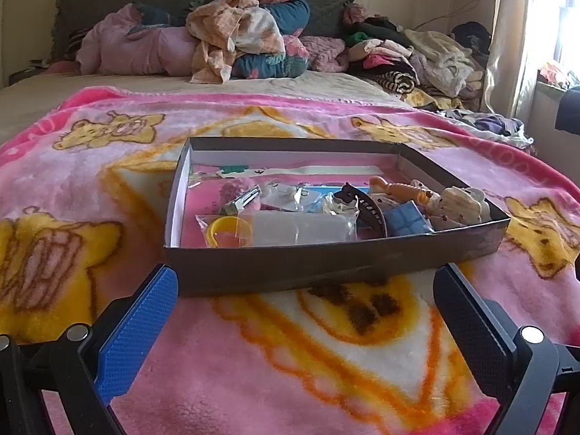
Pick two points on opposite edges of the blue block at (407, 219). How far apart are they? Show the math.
Actual size: about 3.2 cm
Endpoints: (386, 223), (424, 216)
Size in pixels = sqrt((424 - 386)^2 + (223 - 216)^2) = 39 px
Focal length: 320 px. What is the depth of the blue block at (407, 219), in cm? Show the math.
Depth = focal length * actual size / size in pixels = 320 * 3.2 / 39 = 26.3 cm
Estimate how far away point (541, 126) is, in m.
1.477
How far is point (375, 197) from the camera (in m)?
0.308
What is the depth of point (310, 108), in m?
0.752
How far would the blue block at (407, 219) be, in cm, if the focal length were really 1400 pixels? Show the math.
Depth = focal length * actual size / size in pixels = 1400 * 3.2 / 39 = 114.9 cm
